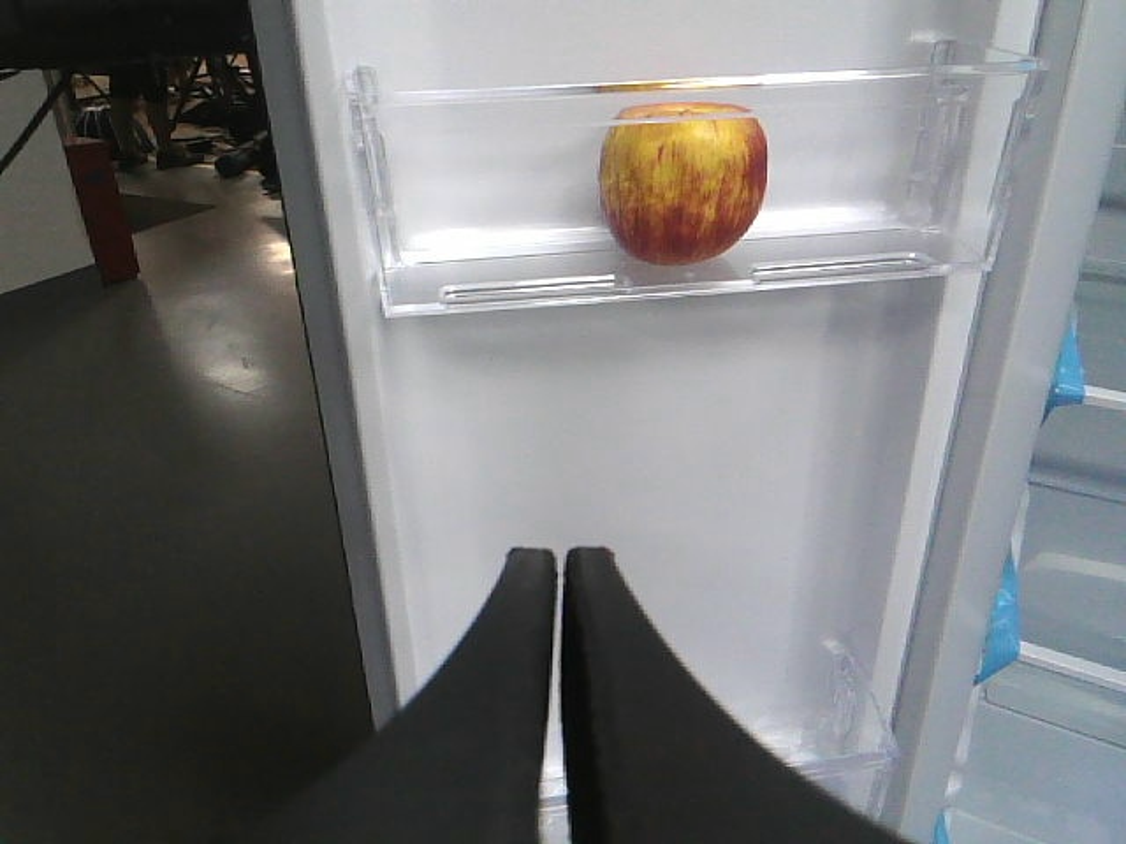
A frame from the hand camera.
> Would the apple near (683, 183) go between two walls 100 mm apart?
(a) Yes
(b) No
a
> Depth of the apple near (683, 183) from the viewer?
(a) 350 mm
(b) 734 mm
a
